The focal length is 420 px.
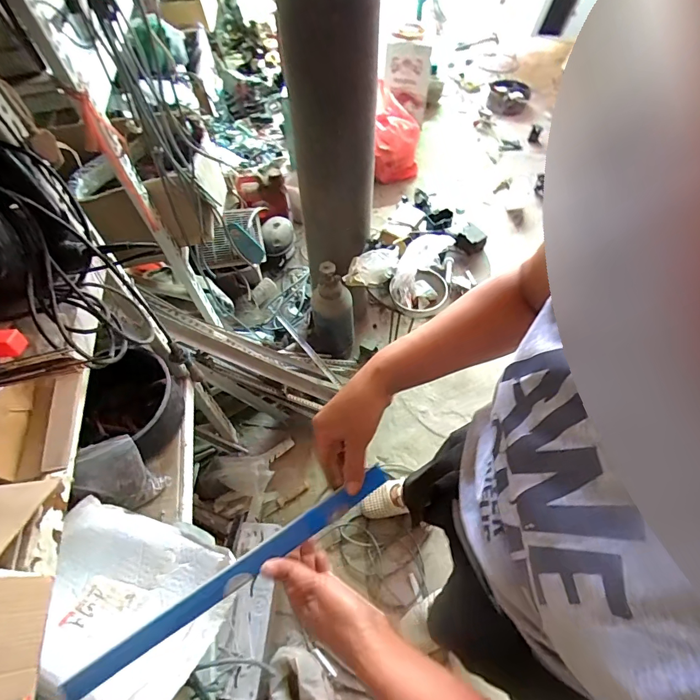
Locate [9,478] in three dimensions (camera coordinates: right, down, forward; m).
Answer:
(-0.365, 0.137, 0.448)

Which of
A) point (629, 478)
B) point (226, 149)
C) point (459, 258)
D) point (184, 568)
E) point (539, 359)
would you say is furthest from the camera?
point (226, 149)

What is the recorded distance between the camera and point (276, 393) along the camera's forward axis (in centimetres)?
128.0

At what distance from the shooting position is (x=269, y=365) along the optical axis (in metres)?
1.228

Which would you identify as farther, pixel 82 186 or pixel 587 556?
pixel 82 186

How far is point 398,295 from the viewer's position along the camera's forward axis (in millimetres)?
1107

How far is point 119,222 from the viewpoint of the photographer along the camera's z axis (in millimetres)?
956

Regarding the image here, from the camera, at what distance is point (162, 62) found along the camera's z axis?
88.8 cm

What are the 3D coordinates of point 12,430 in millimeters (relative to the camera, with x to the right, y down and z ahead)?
(-374, 89, 463)

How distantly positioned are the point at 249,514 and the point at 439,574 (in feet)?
1.889

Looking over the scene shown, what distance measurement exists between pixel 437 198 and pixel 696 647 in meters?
2.075

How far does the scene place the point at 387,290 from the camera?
1.176m

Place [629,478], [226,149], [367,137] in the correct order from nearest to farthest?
[629,478]
[367,137]
[226,149]

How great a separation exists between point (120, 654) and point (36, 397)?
0.307 meters

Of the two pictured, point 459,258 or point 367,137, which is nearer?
point 367,137

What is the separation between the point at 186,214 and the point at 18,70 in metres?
0.405

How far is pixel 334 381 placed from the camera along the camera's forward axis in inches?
56.47

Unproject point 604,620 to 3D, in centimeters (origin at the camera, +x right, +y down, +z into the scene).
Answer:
(12.4, 13.1, 20.3)

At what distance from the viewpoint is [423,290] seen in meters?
1.117

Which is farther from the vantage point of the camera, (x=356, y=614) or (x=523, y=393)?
(x=356, y=614)

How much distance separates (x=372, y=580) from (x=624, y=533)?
112.0 centimetres

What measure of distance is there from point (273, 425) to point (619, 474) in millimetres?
1289

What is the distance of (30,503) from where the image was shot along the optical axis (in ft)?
1.346
